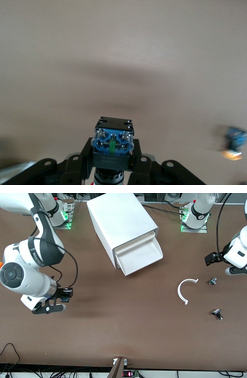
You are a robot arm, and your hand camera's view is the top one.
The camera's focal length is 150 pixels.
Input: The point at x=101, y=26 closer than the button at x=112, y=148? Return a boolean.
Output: false
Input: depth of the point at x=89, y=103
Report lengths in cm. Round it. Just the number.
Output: 41
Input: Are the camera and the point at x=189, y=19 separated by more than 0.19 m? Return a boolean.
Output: true
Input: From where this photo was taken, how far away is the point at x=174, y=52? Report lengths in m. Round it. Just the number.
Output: 0.37
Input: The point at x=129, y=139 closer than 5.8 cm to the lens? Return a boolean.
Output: false
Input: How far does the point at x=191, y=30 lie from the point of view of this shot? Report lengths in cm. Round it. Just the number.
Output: 36
